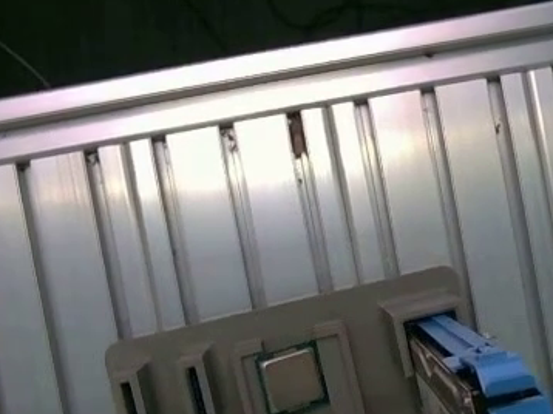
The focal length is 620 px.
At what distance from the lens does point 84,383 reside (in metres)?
0.36

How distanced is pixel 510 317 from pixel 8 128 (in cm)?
31.7

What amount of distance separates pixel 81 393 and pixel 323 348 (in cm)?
14.5

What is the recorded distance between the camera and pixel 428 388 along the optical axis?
279mm

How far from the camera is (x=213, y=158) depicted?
36.3 cm

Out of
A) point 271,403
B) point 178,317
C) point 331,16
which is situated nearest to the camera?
point 271,403

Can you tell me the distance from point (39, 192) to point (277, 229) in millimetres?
140

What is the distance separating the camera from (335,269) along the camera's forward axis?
0.36m

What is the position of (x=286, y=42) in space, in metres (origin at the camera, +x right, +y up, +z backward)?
(0.022, 0.317, -1.202)

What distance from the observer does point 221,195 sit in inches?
14.23

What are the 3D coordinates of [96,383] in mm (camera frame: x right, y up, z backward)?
(-104, -103, -361)

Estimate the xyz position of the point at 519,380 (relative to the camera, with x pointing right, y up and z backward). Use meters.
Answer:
(0.078, -0.055, -0.187)

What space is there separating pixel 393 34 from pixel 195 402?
9.27 inches

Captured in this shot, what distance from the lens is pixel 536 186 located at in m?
0.35

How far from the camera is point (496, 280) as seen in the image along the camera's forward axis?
35.2 cm

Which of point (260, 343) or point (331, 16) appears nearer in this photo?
point (260, 343)

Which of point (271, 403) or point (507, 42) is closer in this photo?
point (271, 403)

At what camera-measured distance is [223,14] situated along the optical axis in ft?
3.96

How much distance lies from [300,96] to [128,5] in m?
0.96

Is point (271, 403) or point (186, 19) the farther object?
point (186, 19)

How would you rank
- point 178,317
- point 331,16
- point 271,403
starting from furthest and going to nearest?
point 331,16, point 178,317, point 271,403

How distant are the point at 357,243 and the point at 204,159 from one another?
0.10m

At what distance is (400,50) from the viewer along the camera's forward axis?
0.36 metres
